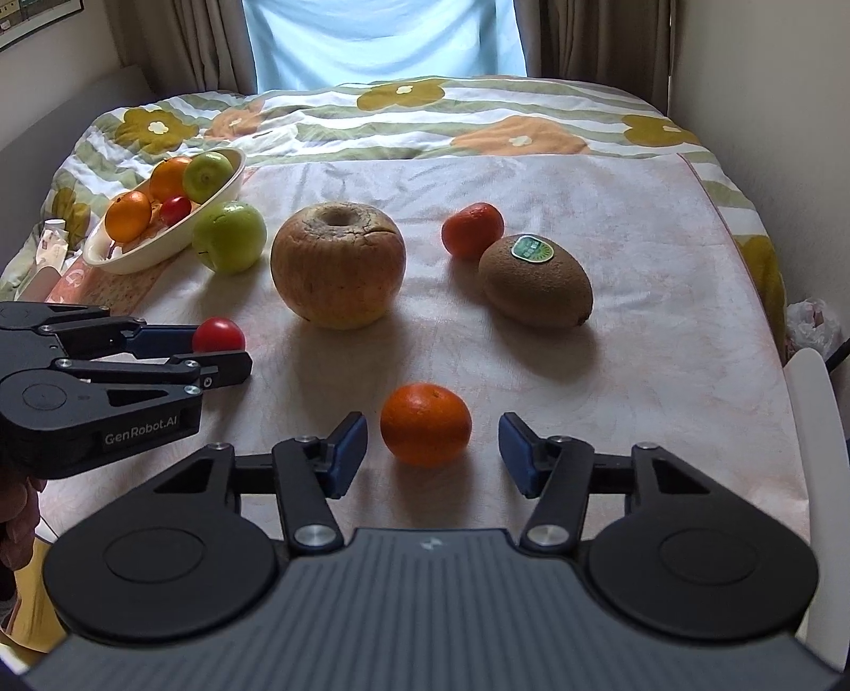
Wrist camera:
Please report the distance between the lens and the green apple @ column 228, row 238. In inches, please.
9.4 inches
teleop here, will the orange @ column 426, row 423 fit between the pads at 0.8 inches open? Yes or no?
no
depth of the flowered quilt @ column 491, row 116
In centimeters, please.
85.7 centimeters
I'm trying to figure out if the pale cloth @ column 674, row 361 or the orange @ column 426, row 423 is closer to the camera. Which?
the orange
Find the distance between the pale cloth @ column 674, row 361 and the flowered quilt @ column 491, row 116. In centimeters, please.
85.9 centimeters
